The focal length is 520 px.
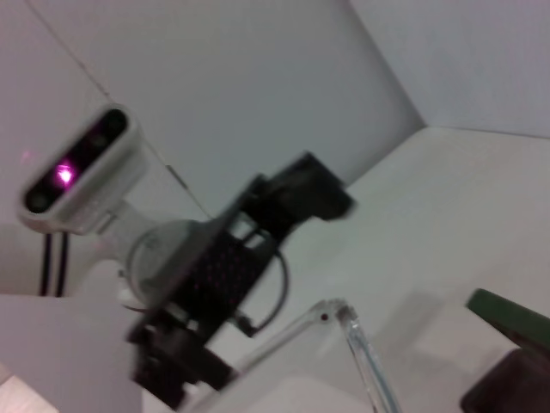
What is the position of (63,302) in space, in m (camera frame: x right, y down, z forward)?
(-0.322, 0.140, 0.777)

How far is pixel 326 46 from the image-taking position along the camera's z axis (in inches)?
31.66

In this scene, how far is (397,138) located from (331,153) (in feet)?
0.390

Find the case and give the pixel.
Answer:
[509, 316]

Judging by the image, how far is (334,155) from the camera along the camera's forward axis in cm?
84.6

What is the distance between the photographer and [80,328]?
0.793 metres

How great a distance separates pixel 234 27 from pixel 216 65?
0.197 feet

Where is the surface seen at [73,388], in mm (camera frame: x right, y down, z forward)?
(-321, 279, 813)

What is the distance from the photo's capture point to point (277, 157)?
32.29 inches

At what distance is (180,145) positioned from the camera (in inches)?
30.41

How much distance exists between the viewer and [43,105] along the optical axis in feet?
2.322

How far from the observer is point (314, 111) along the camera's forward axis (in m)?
0.821

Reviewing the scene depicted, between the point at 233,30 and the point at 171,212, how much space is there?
28.3cm

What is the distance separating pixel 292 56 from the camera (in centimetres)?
79.2

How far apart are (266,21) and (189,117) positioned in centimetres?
18.1
